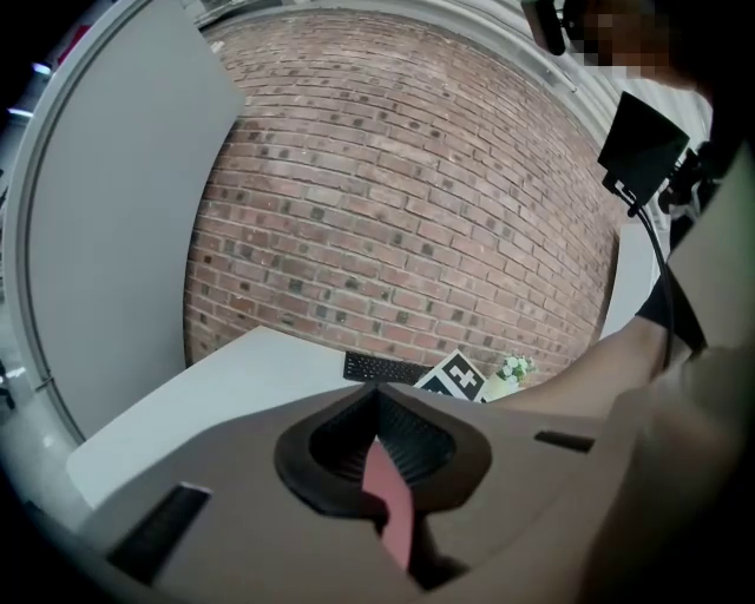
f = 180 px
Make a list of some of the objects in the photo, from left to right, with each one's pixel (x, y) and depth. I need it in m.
- black keyboard: [358, 366]; 0.478 m
- white flower bouquet: [514, 368]; 0.468 m

